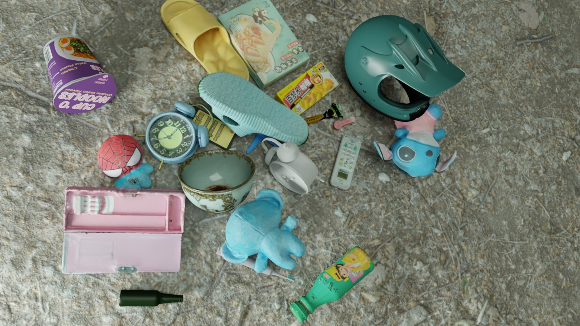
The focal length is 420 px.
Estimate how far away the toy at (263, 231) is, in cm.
89.6
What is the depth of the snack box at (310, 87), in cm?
102.4
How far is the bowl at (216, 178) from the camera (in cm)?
88.1
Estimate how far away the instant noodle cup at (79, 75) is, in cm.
84.7
